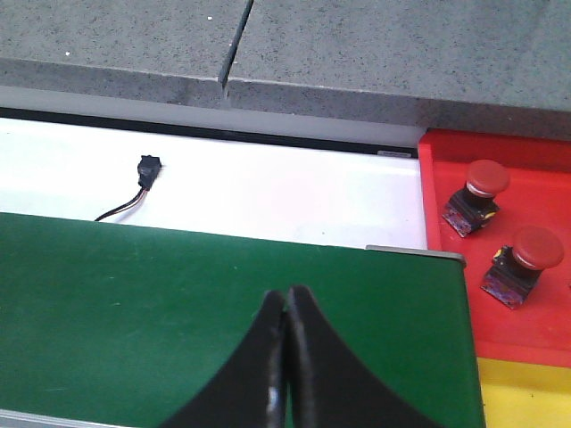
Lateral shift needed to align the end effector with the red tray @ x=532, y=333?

I'd say 21.0cm to the right.

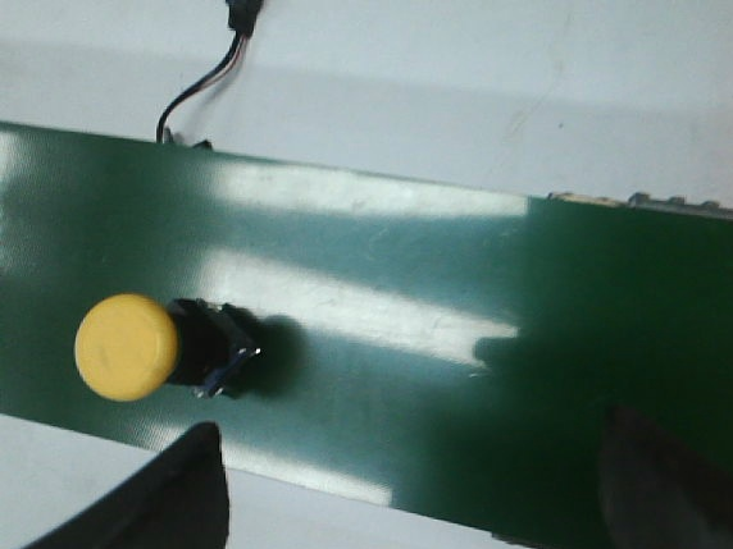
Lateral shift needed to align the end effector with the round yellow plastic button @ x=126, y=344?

I'd say 9.6cm to the left.

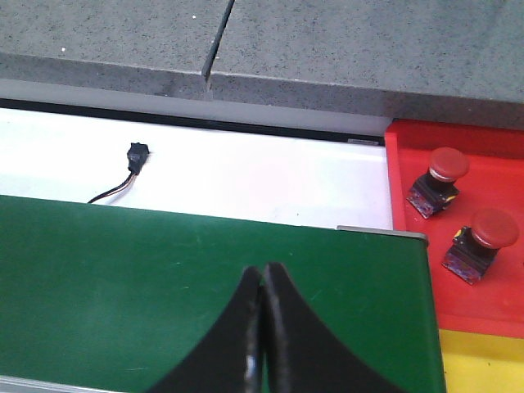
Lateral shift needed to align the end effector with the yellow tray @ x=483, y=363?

I'd say 19.0cm to the right.

